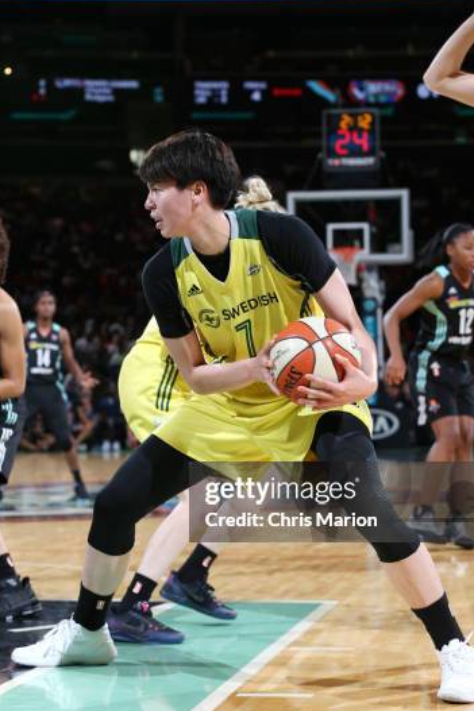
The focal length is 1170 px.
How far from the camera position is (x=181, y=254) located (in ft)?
13.1

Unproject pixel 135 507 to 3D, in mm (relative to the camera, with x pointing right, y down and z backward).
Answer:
(-347, 522, -4017)

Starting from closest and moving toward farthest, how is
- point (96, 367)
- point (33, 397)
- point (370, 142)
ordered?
1. point (33, 397)
2. point (370, 142)
3. point (96, 367)

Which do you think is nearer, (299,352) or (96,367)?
(299,352)

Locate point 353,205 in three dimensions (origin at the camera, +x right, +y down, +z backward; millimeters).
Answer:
(1457, -1881, -14715)

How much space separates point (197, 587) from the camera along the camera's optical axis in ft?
17.6

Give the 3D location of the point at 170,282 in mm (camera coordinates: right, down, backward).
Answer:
(-224, -246, -3970)

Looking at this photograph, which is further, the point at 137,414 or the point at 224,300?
the point at 137,414

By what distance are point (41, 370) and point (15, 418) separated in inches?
215

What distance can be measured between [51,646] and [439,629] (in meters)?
1.46

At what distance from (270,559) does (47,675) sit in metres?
3.36

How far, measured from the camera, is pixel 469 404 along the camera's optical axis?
820cm

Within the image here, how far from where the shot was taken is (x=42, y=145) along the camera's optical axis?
2544cm

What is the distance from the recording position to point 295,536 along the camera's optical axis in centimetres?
838

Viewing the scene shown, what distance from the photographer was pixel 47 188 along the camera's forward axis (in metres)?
27.5

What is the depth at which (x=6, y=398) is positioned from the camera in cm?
545

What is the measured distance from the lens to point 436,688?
4080 mm

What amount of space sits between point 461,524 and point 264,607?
9.44ft

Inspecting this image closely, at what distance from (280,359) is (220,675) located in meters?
1.42

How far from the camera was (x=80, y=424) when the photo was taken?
19466mm

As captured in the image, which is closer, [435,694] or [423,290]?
[435,694]

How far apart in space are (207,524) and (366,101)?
744 inches

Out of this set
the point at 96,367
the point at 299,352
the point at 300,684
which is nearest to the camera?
the point at 299,352
